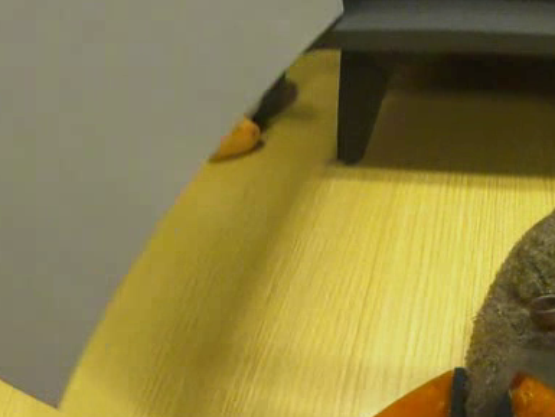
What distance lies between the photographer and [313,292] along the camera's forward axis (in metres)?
0.235

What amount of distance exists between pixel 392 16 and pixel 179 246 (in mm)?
198

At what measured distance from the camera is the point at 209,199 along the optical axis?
317 millimetres

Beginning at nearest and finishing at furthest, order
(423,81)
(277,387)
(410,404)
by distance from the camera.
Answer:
1. (410,404)
2. (277,387)
3. (423,81)

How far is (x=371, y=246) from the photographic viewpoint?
243mm

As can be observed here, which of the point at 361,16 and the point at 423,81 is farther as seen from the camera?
the point at 423,81

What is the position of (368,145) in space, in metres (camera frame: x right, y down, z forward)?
(0.061, -0.048, 0.304)

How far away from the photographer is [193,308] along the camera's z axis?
25.5cm

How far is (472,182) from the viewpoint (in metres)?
0.249

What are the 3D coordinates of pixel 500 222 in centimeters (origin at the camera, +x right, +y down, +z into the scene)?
(11.7, 1.0, 22.2)

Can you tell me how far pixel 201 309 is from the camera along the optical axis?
9.97 inches

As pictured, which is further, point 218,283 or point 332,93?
point 332,93

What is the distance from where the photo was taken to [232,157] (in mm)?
344

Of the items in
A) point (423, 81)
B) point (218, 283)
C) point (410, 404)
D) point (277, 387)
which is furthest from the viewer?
point (423, 81)

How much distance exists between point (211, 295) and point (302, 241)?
6.3 cm

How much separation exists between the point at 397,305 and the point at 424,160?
11.3 centimetres

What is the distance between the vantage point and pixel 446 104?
30.8 centimetres

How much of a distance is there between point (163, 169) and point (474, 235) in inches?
6.46

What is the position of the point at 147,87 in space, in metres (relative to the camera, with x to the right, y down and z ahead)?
(-0.040, -0.036, 0.126)

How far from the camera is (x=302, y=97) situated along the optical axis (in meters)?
0.378

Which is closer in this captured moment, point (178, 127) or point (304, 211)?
point (178, 127)

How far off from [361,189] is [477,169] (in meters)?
0.073

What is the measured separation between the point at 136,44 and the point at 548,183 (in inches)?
8.94
